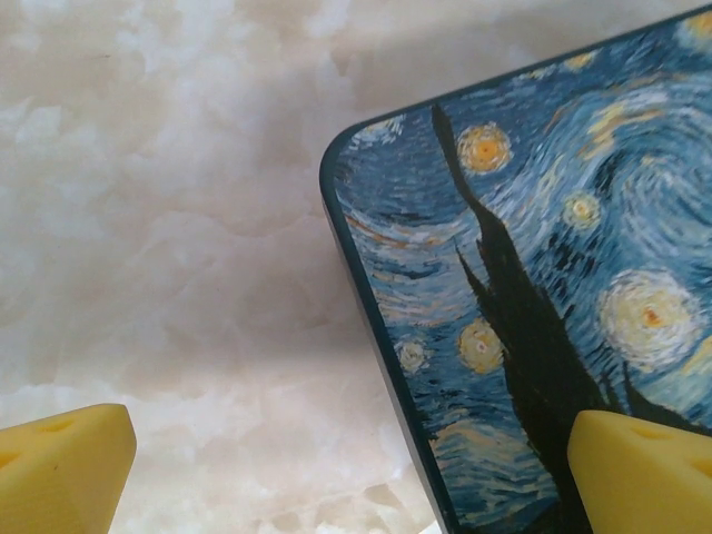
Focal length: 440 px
<question>Find the distance between pixel 433,276 and the camera.</question>
<answer>I'd estimate 10.3cm.</answer>
<question>Of pixel 50,248 and pixel 371,198, which sits deeper in the scene?</question>
<answer>That would be pixel 50,248.</answer>
<question>Compute the depth of pixel 510,233 in camera coordinates.</question>
<answer>I'd estimate 10.5cm.</answer>
<question>How far is pixel 75,256 from me, looking through this camera?</question>
<answer>Depth: 17.7cm.</answer>
